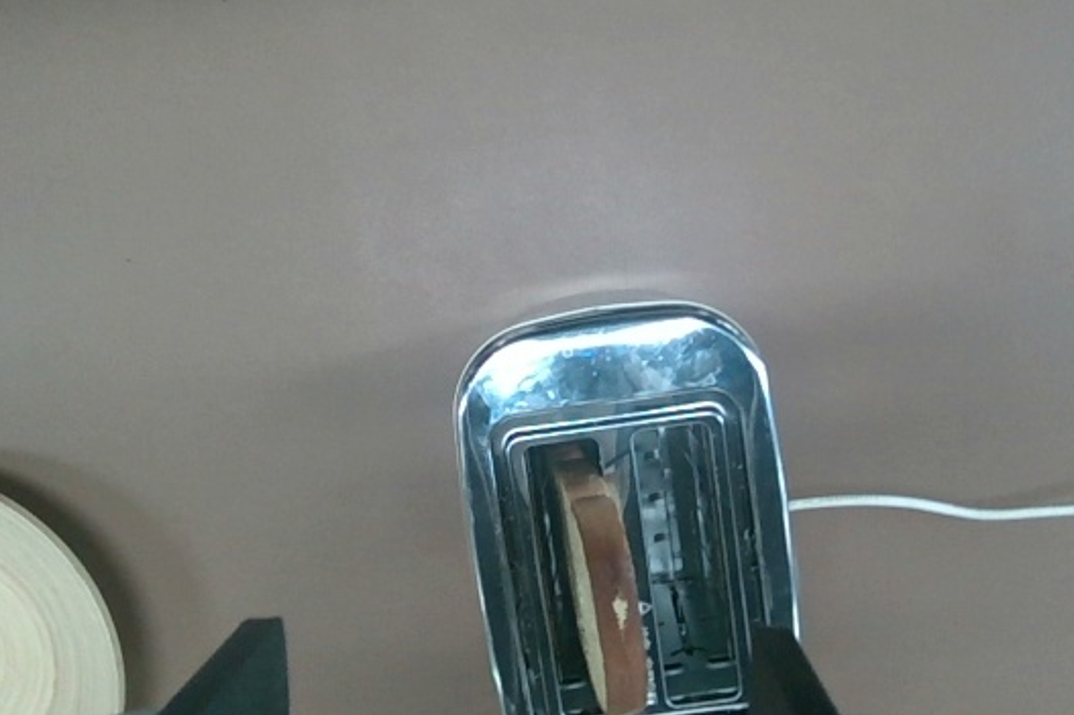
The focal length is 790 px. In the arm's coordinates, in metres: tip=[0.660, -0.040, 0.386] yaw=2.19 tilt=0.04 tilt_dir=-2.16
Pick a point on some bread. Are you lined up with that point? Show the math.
Bread: pixel (604, 585)
Where the gripper would land: (560, 446)
Gap right in the picture ≈ 0.019 m
Gap up in the picture ≈ -0.047 m
Picture right, in the arm's axes = (cos(yaw), sin(yaw)) = (cos(2.19), sin(2.19)) = (-0.580, 0.814)
Picture up, in the arm's axes = (-sin(yaw), cos(yaw)) = (-0.814, -0.580)
Move = gap right · picture right + gap up · picture up = 0.019 · (-0.580, 0.814) + (-0.047) · (-0.814, -0.580) = (0.027, 0.043) m
Target = tip + move = (0.660, -0.040) + (0.027, 0.043) = (0.687, 0.003) m
Distance to move = √(0.027² + 0.043²) = 0.051 m
Lined up (within 0.02 m)? 0.051 ≥ 0.02, so no
